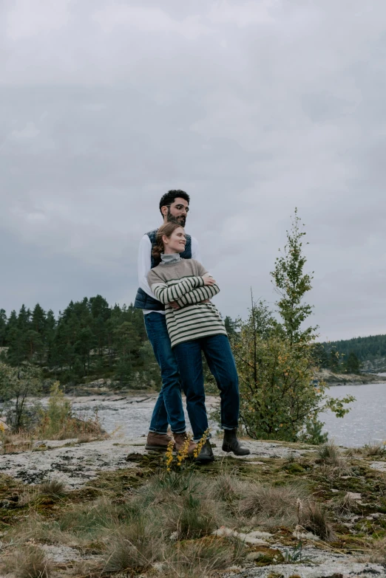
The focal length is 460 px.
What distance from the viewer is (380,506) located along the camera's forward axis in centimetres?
280

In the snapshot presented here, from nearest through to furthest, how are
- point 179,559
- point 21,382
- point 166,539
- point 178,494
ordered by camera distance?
point 179,559
point 166,539
point 178,494
point 21,382

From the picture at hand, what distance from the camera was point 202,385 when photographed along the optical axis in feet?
13.5

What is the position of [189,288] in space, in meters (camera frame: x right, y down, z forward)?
(-0.03, -0.01, 3.95)

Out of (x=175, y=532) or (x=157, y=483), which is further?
(x=157, y=483)

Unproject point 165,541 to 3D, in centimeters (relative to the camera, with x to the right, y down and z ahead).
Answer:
(-12, 113, 206)

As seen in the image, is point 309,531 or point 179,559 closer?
point 179,559

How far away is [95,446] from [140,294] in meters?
1.87

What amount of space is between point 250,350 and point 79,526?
7.23m

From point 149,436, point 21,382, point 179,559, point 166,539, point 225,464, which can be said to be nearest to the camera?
point 179,559

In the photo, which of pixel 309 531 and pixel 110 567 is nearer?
pixel 110 567

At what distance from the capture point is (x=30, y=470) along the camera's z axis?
3.79 m

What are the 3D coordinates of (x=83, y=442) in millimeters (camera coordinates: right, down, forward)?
(-1332, 1878, 5605)

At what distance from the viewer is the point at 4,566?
1825mm

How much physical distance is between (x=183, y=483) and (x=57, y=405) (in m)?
11.4

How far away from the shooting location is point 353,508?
2.77 m

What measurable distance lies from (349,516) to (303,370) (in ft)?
21.3

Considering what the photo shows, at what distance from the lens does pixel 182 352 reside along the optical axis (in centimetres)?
398

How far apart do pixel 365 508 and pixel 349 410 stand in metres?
7.29

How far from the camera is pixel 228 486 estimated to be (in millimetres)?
2977

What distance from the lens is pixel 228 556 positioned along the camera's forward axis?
180 cm

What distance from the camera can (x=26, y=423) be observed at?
60.6ft

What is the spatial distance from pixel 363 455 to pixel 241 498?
7.77 ft
